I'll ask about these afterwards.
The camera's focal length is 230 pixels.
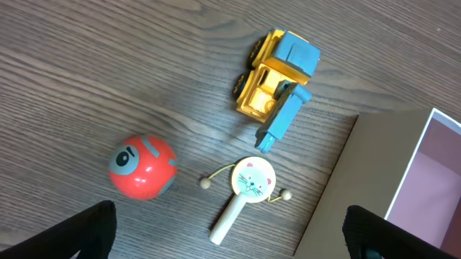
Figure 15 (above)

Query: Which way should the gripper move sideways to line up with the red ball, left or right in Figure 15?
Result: Left.
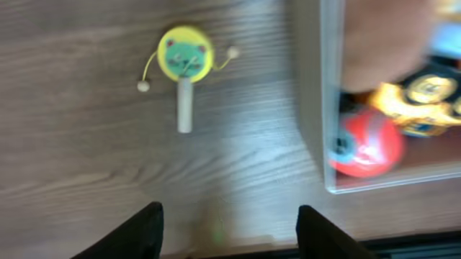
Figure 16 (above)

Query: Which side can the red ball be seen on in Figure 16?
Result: Right.
